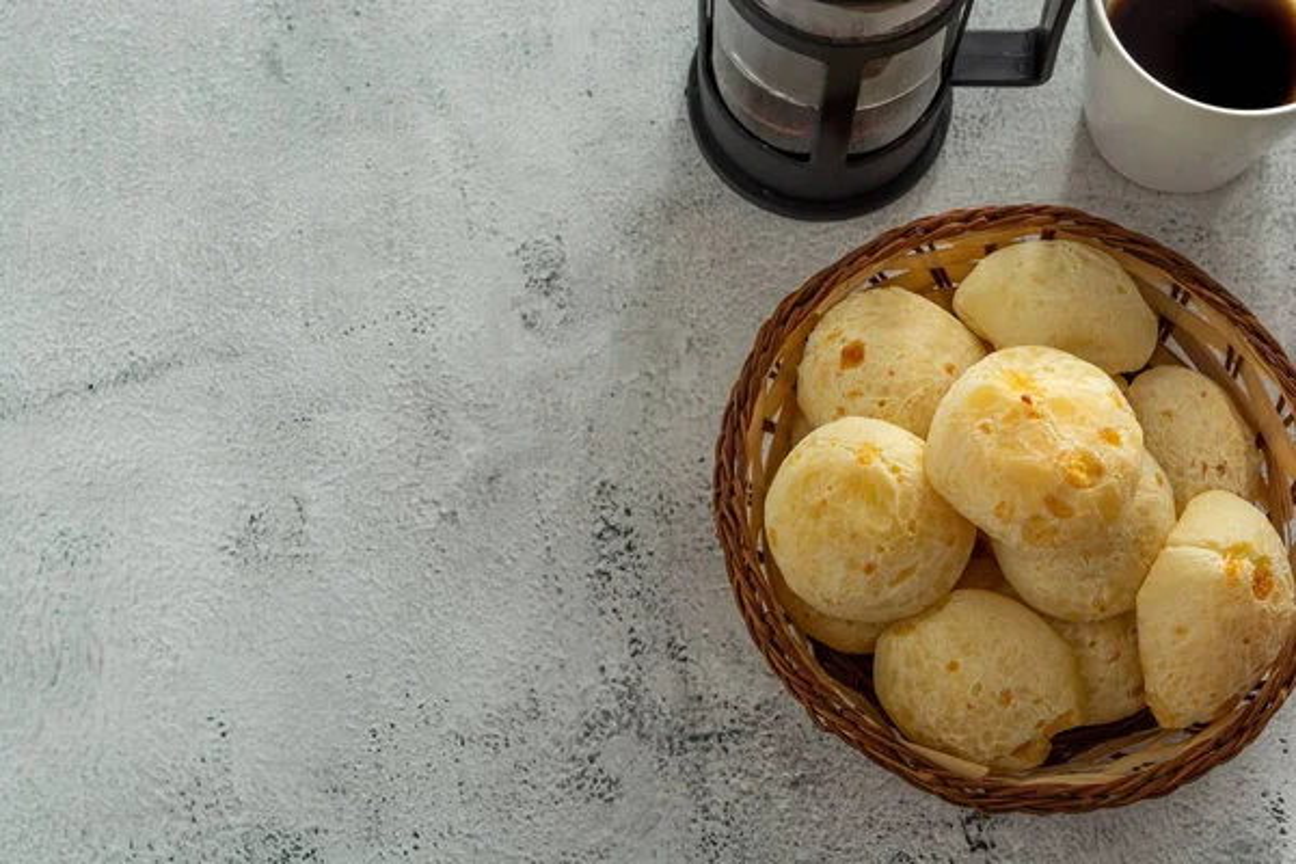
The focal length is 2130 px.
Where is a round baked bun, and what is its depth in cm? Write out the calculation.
Location: (1212, 610)
Edges: (1180, 726), (1240, 500)
Size in pixels = √((1240 − 1180)² + (726 − 500)²) = 234 px
True size ≈ 7.0 cm
Depth = focal length × true size / size in pixels = 2130 × 7.0 / 234 = 63.7 cm
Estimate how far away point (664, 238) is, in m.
0.77
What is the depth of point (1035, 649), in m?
0.64
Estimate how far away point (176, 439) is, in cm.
75.9
